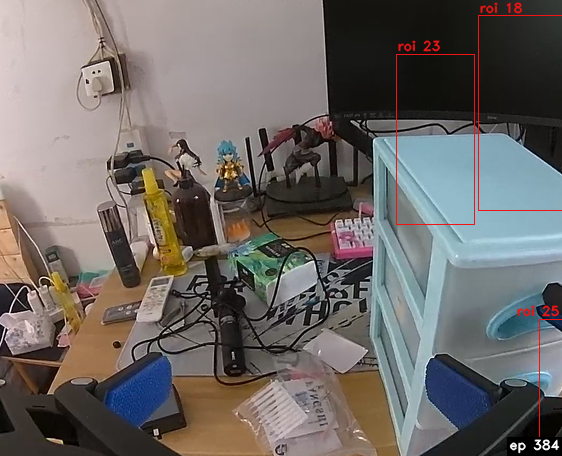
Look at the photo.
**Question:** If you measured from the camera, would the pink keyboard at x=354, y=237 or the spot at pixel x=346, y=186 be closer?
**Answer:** the pink keyboard at x=354, y=237

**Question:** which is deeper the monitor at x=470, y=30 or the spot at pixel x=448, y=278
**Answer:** the monitor at x=470, y=30

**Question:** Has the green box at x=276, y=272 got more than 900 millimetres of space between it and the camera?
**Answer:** no

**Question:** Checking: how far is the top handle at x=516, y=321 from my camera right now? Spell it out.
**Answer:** two hundred thirty-four millimetres

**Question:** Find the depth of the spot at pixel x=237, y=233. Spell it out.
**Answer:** seven hundred eighty-four millimetres

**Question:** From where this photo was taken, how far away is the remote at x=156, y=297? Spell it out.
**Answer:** six hundred twenty-seven millimetres

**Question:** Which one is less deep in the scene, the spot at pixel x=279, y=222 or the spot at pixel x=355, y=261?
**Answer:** the spot at pixel x=355, y=261

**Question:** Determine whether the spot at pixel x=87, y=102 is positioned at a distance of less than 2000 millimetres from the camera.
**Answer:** yes

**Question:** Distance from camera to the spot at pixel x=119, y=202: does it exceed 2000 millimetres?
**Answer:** no

